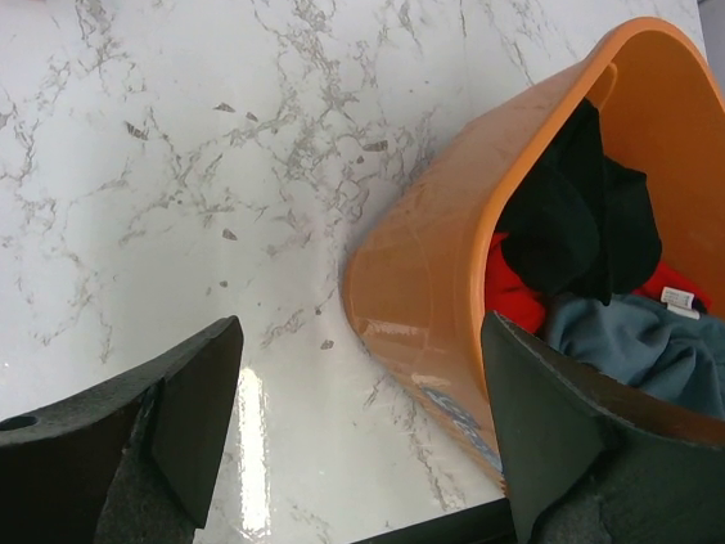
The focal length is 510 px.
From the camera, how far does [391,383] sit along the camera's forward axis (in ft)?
1.280

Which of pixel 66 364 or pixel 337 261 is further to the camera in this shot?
pixel 337 261

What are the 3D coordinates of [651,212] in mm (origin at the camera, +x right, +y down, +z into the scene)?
(228, -47, 393)

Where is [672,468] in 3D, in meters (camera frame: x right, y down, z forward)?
(0.034, 0.022, 0.056)

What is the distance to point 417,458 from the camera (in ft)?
1.289

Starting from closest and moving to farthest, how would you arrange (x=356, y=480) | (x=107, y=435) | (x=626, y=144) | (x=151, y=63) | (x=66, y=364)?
1. (x=107, y=435)
2. (x=66, y=364)
3. (x=151, y=63)
4. (x=356, y=480)
5. (x=626, y=144)

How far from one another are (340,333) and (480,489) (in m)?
0.184

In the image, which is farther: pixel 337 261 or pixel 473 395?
pixel 337 261

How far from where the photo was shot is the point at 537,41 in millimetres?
550

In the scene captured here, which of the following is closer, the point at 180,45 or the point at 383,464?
the point at 180,45

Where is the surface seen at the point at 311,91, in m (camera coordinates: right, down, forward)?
(-0.040, -0.141, 0.391)

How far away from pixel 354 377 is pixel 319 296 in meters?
0.066

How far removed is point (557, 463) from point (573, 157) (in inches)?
12.26

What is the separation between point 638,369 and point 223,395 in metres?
0.337

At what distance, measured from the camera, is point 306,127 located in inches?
15.12

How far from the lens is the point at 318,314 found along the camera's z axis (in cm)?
36.7

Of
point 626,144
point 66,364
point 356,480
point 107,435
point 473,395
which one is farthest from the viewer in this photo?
point 626,144

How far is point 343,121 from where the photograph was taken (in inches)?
15.85

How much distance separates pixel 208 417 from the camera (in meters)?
0.118

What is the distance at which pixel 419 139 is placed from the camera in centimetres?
44.0

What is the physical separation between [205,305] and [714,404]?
0.376 m

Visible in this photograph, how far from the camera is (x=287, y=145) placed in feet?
1.225

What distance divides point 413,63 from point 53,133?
0.972 feet
